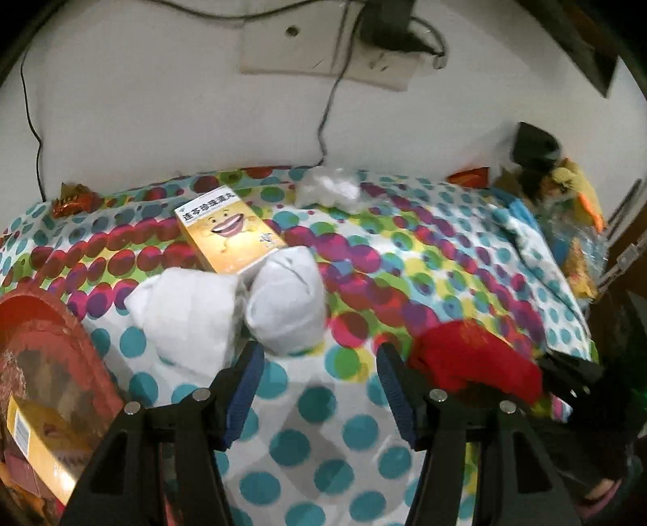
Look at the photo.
Query: is the camera less than 7 cm away from the yellow medicine box @ x=231, y=231
1: Yes
2: No
Result: 2
Query: Point x=307, y=425 closer than 18 cm to the lens?
1: No
2: Yes
Result: 2
Query: Are the camera and point x=140, y=384 separated by more than 20 cm?
1: Yes
2: No
Result: 2
Query: what's the real distance the yellow medicine box @ x=231, y=231 to point x=140, y=384
1: 7.7 cm
2: 12.7 cm
Result: 2
Query: Farther one, point x=312, y=427 or point x=144, y=328?
1: point x=144, y=328
2: point x=312, y=427
Result: 2
Query: Distance from camera to point x=276, y=353: does it exceed 7 cm?
1: No
2: Yes
Result: 2
Query: Find the distance between point x=280, y=469 and the camera.
1: 16.5 cm
2: 23.7 cm
3: 11.6 cm
Result: 3
